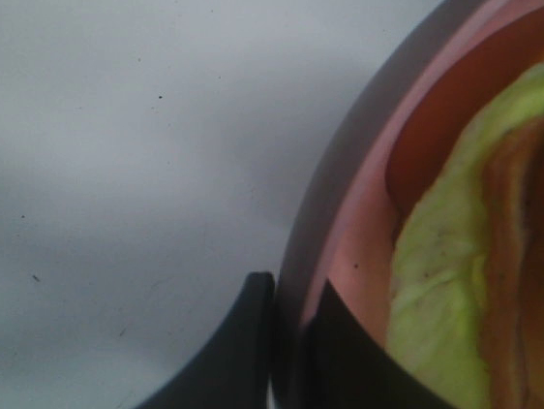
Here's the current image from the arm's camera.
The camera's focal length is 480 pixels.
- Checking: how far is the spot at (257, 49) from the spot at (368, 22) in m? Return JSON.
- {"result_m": 0.07}
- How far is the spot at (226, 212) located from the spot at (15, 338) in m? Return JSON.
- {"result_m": 0.11}
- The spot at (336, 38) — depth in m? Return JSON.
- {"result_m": 0.26}
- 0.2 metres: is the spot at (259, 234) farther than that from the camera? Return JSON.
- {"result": true}
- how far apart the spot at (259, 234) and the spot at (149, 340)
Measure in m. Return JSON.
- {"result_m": 0.08}
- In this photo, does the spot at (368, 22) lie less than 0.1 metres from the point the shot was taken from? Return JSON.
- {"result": false}
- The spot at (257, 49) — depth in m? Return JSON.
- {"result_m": 0.24}
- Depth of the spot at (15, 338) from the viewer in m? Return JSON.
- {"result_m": 0.23}
